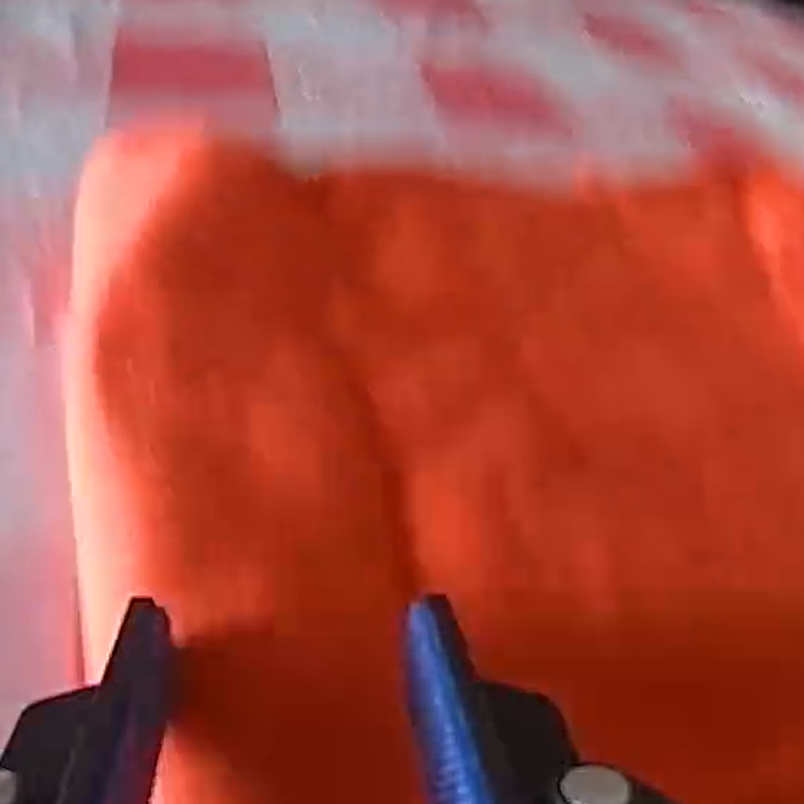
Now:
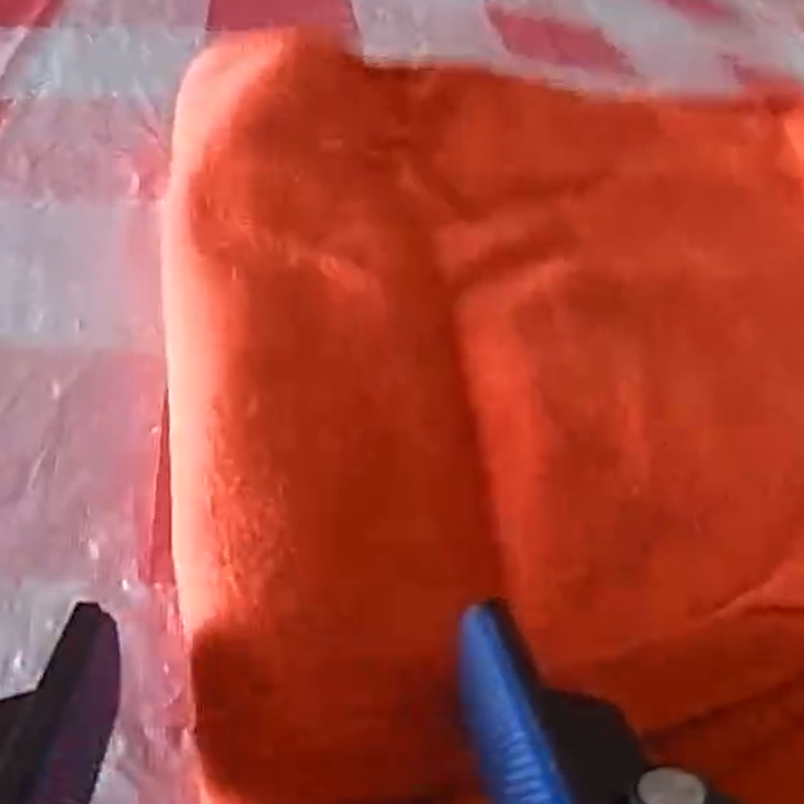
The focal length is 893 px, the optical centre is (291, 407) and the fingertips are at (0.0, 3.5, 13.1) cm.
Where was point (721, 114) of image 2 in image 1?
[675, 193]
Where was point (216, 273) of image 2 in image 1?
[126, 439]
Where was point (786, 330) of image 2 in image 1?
[746, 447]
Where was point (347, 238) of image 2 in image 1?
[269, 383]
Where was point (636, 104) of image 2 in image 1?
[584, 189]
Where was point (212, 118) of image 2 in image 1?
[116, 239]
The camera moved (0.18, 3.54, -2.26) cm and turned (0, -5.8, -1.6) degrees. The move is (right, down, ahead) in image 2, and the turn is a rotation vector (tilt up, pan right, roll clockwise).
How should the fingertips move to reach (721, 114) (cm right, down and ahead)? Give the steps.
Match in image 1: (675, 193)
Lens distortion: too large to triangulate
Depth by eye ≈ 25.5 cm
Right of the camera ≈ 14.0 cm
Down from the camera ≈ -9.5 cm
From the fingertips = (right, down, depth) - fingertips = (14.0, -9.5, 25.5) - (0.0, 3.5, 13.1) = (14.0, -13.0, 12.4) cm
Would the fingertips close on that exact spot? no
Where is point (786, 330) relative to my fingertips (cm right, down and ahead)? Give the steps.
Match in image 1: (746, 447)
Lens distortion: too large to triangulate
Depth by eye ≈ 19.4 cm
Right of the camera ≈ 12.1 cm
Down from the camera ≈ -1.9 cm
From the fingertips = (right, down, depth) - fingertips = (12.1, -1.9, 19.4) - (0.0, 3.5, 13.1) = (12.1, -5.4, 6.3) cm
Would the fingertips close on that exact spot? no
